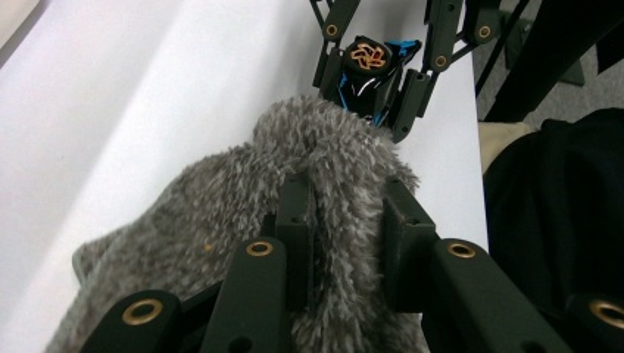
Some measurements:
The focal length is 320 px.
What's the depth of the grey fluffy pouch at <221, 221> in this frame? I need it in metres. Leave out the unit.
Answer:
0.099
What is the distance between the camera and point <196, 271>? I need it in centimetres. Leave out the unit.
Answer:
9.7
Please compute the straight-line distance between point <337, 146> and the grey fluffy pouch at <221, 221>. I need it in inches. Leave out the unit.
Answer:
1.7
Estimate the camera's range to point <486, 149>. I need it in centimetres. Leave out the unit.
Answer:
34.6
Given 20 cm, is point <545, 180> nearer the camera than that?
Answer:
No
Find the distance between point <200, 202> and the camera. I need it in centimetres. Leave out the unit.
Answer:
10.5
